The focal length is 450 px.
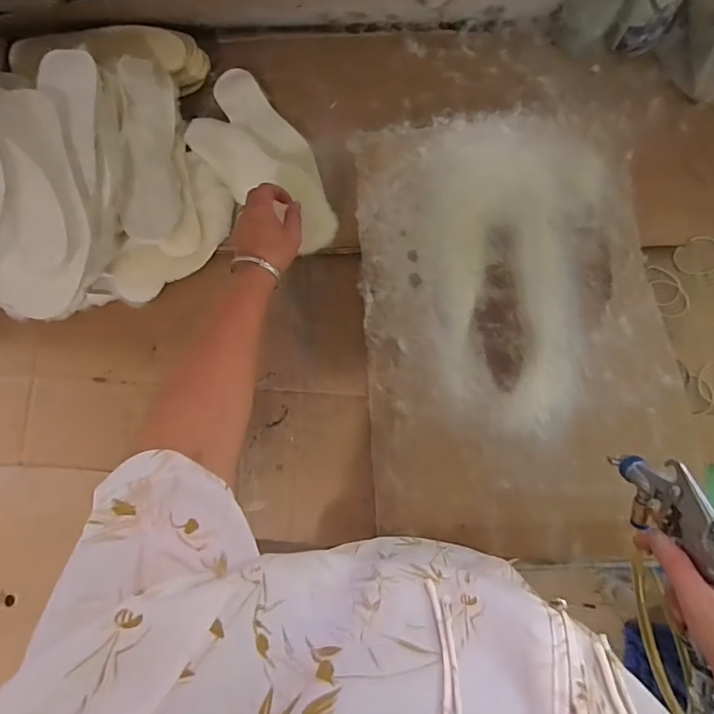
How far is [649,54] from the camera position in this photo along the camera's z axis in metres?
0.603

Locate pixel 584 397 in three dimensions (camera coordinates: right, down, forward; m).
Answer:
(0.277, 0.044, 0.557)

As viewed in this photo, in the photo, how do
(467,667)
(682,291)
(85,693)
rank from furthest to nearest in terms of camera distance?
1. (682,291)
2. (467,667)
3. (85,693)

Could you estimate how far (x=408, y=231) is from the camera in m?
0.584

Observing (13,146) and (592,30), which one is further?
(592,30)

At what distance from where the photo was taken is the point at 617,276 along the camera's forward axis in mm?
555

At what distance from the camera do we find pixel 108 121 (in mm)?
539

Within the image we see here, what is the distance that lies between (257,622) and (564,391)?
0.441 meters

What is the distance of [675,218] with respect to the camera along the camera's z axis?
556mm

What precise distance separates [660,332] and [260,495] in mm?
541

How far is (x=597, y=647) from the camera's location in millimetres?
298

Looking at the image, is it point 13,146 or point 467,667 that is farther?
point 13,146

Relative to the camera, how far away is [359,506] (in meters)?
0.594

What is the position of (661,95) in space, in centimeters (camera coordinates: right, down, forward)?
(42.7, -36.9, 59.4)

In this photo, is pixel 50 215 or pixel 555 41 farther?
pixel 555 41

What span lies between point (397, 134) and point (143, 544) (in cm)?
54.3

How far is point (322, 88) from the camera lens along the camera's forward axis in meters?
0.640

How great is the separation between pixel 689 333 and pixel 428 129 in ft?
1.369

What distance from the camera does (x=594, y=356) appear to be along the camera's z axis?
556mm

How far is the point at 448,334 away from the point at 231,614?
409 millimetres

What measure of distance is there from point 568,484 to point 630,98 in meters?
0.533

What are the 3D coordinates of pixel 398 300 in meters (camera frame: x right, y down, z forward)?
(0.055, -0.078, 0.584)

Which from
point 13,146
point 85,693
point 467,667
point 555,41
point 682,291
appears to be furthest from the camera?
point 555,41
